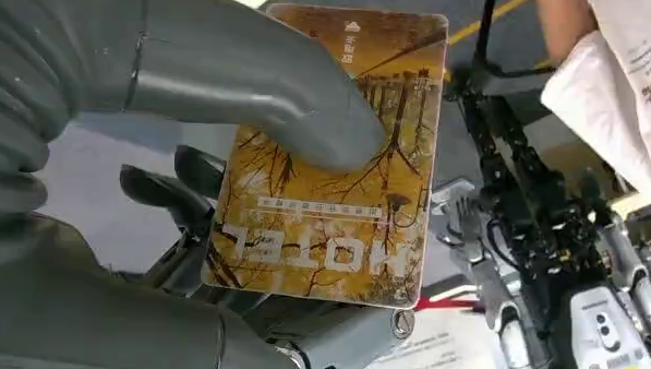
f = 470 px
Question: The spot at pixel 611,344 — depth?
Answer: Roughly 1.50 meters

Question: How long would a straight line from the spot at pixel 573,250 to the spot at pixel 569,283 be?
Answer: Roughly 0.14 meters

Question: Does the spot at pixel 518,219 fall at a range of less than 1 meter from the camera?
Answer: No

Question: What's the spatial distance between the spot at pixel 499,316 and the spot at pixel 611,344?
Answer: Roughly 0.38 meters

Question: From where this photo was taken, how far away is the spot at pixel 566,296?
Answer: Roughly 1.64 meters

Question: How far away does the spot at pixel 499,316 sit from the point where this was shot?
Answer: Roughly 1.67 meters

